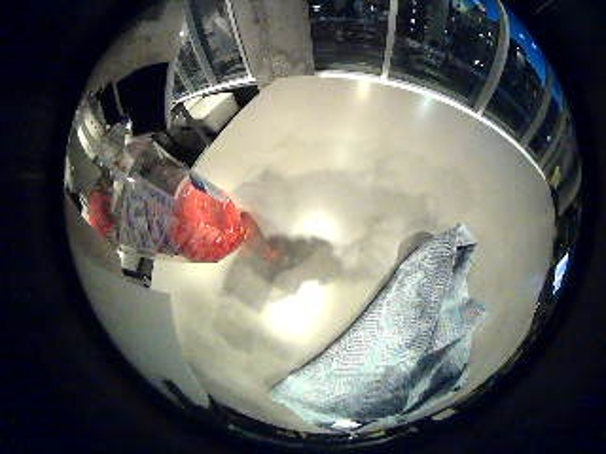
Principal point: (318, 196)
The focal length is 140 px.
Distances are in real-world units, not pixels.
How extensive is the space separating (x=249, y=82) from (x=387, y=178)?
2092 mm

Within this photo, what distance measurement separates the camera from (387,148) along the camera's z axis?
24.4cm

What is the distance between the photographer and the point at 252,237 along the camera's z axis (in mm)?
182

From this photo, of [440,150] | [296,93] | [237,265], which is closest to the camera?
[237,265]

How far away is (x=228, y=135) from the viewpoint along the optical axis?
29.6 cm

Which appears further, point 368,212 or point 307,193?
point 307,193

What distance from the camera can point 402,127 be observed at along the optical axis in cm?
27.3

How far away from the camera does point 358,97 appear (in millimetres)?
334

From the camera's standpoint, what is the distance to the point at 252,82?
1.41 m

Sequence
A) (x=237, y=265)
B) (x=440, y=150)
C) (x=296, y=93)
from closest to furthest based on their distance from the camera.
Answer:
(x=237, y=265), (x=440, y=150), (x=296, y=93)

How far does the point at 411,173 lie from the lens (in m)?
0.22

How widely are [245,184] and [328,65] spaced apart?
2.02 meters

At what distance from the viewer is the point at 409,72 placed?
3.751 ft

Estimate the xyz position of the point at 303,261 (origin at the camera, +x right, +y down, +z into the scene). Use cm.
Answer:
(-2.2, 8.8, 16.5)

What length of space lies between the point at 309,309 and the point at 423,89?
1.92m

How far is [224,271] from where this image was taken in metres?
0.16

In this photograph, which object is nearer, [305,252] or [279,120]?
[305,252]

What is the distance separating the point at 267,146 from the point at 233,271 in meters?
0.22

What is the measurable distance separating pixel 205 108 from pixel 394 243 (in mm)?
1896

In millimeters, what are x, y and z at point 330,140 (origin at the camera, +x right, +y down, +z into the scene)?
(17, -93, 258)

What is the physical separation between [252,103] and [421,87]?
5.715 ft

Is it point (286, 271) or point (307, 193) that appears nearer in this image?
point (286, 271)

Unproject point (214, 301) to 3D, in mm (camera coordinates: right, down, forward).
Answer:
(-151, 157, 136)
